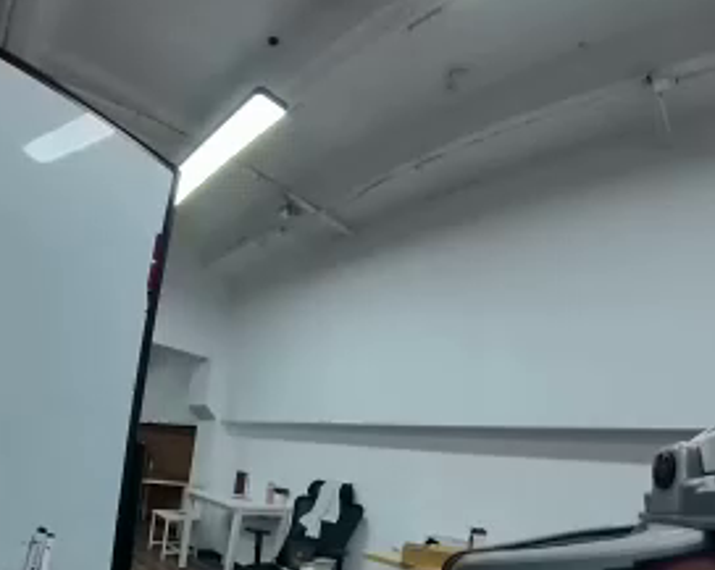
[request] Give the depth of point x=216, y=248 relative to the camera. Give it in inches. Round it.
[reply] 158 in
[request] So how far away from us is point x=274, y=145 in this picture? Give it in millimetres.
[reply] 2940 mm
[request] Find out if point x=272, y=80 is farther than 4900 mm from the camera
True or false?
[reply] false
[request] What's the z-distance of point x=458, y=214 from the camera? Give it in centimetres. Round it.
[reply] 315 cm
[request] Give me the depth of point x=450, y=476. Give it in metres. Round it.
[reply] 2.47 m
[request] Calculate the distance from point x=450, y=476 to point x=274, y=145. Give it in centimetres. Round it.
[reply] 257 cm
